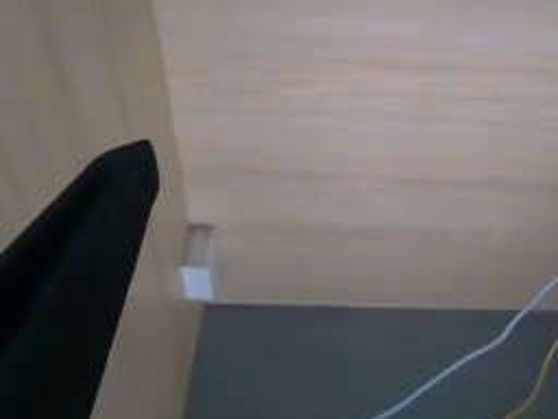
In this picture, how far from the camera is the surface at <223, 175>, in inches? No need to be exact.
Estimated at 38in.

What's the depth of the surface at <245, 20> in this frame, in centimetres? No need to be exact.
Approximately 78cm.

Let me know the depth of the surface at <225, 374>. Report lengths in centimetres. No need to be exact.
Close to 111cm.

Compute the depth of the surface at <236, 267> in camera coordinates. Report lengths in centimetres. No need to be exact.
Depth: 111cm.

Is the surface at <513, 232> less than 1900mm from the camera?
Yep.

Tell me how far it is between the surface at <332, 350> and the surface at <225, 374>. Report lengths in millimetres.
That's roughly 162mm.

